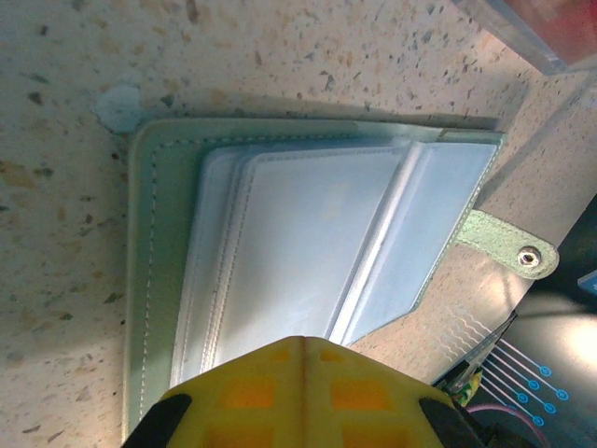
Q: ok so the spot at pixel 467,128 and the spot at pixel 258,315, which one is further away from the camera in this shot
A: The spot at pixel 467,128.
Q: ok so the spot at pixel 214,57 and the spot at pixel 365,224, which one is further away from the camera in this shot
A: The spot at pixel 365,224.
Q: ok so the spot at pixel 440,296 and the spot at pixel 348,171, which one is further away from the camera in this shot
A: The spot at pixel 440,296.
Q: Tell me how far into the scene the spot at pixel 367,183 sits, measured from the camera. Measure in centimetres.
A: Approx. 10.0 centimeters.
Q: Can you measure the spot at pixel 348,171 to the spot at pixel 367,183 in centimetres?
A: Approx. 1.1 centimeters.
